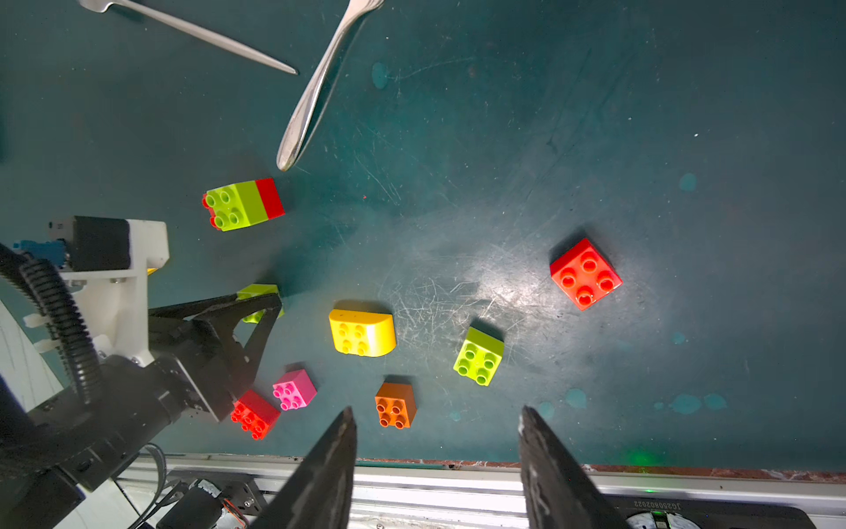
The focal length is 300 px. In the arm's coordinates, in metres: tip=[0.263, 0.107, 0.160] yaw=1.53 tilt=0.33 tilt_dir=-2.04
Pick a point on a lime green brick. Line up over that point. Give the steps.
Lime green brick: pixel (480, 357)
Spot straight below the gripper: (489, 267)
Gap right in the picture ~ 0.000 m
Gap up in the picture ~ -0.066 m
Picture right, in the arm's axes = (cos(yaw), sin(yaw)) = (cos(1.53), sin(1.53)) = (0.041, 0.999)
Picture up, in the arm's axes = (-sin(yaw), cos(yaw)) = (-0.999, 0.041)
Move = gap right * picture right + gap up * picture up = 0.000 * (0.041, 0.999) + (-0.066) * (-0.999, 0.041) = (0.066, -0.003) m
Target = tip + move = (0.263, 0.107) + (0.066, -0.003) = (0.329, 0.104) m
Distance to move = sqrt(0.066**2 + (-0.003)**2) = 0.066 m
Lined up already (within 0.02 m)? 0.066 >= 0.02, so no
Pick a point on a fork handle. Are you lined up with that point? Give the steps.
Fork handle: pixel (198, 31)
Spot straight below the gripper: (489, 267)
Gap right in the picture ~ -0.243 m
Gap up in the picture ~ 0.161 m
Picture right, in the arm's axes = (cos(yaw), sin(yaw)) = (cos(1.53), sin(1.53)) = (0.041, 0.999)
Picture up, in the arm's axes = (-sin(yaw), cos(yaw)) = (-0.999, 0.041)
Move = gap right * picture right + gap up * picture up = -0.243 * (0.041, 0.999) + 0.161 * (-0.999, 0.041) = (-0.171, -0.236) m
Target = tip + move = (0.263, 0.107) + (-0.171, -0.236) = (0.092, -0.129) m
Distance to move = sqrt((-0.171)**2 + (-0.236)**2) = 0.291 m
Lined up (within 0.02 m)? 0.291 >= 0.02, so no
